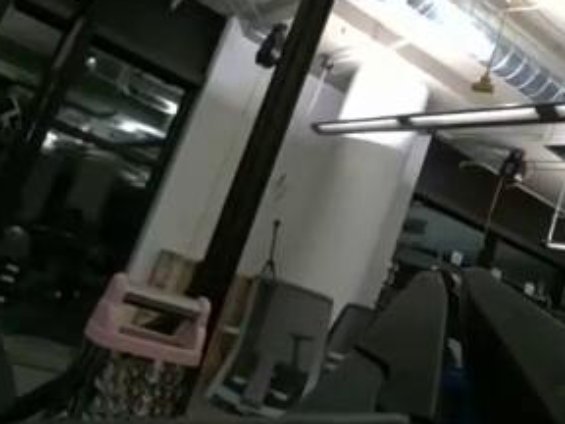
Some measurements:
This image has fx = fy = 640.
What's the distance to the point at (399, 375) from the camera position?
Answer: Roughly 6.8 cm from the viewpoint.
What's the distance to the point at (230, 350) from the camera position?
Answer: Roughly 353.6 cm from the viewpoint.
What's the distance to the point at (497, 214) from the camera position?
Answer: Roughly 542.2 cm from the viewpoint.
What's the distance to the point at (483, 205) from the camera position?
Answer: Roughly 541.9 cm from the viewpoint.
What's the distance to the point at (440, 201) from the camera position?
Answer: Roughly 534.5 cm from the viewpoint.
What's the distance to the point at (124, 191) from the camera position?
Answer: Roughly 528.5 cm from the viewpoint.
